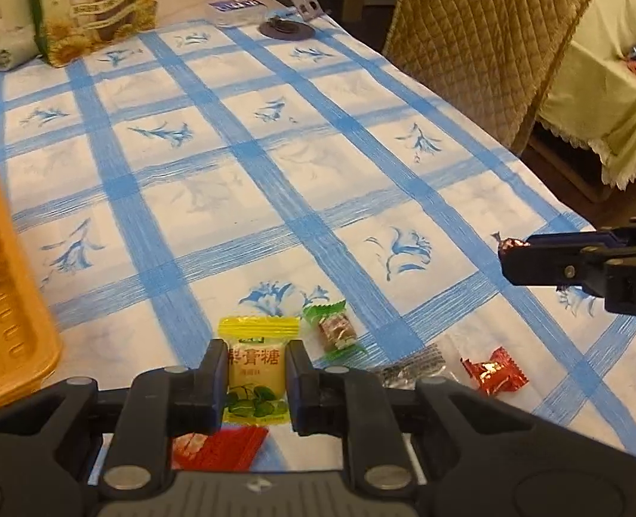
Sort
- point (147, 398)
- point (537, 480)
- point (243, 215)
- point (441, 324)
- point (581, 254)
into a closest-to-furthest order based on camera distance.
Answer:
point (537, 480) < point (147, 398) < point (581, 254) < point (441, 324) < point (243, 215)

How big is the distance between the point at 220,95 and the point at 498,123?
65.6 centimetres

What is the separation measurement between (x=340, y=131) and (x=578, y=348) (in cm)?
31.1

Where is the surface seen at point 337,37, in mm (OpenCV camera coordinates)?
(38, -334, 621)

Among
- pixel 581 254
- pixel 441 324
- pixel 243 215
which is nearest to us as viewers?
pixel 581 254

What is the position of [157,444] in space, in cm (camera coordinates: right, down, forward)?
(-2.6, 3.2, 6.8)

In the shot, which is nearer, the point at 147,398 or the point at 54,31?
the point at 147,398

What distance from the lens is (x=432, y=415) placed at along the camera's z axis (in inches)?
3.36

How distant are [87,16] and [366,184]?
1.439 feet

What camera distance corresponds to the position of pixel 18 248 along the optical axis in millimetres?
217

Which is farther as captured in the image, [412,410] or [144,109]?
[144,109]

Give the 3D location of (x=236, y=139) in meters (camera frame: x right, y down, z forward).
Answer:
(-0.078, -0.116, 0.417)

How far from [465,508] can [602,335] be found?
35.3 centimetres

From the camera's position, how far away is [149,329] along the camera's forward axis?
0.273m

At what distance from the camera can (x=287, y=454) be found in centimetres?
23.5

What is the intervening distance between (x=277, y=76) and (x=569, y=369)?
44.5cm

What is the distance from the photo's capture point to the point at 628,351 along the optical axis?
12.42 inches

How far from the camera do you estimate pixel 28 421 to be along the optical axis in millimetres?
71

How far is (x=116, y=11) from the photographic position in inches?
20.13

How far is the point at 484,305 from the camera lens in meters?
0.327

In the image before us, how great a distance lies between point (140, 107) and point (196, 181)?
0.146m

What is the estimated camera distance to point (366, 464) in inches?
2.60

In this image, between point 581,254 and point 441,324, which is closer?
point 581,254
